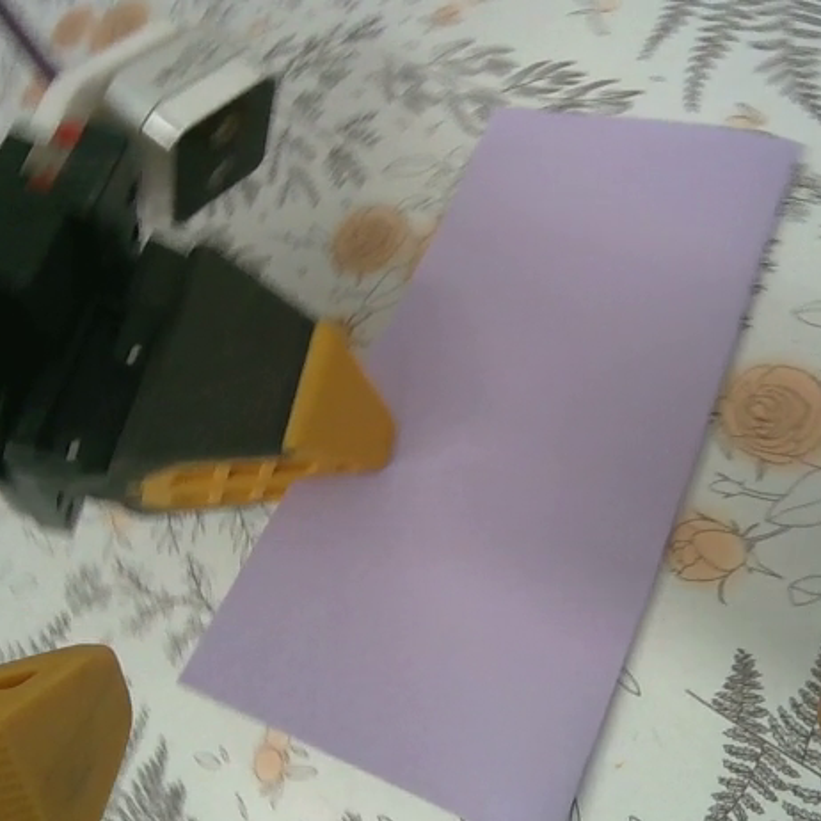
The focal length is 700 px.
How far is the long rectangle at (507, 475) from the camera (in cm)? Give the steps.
Real size ≈ 21.0 cm
Edges: (364, 768), (679, 125)
Size in pixels = √((679 - 364)² + (768 - 125)²) = 716 px
Distance = focal length · real size / size in pixels = 700 · 21.0 / 716 = 20.5 cm
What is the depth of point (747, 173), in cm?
20.2
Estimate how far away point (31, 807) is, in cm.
7.5
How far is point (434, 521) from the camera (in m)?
0.206
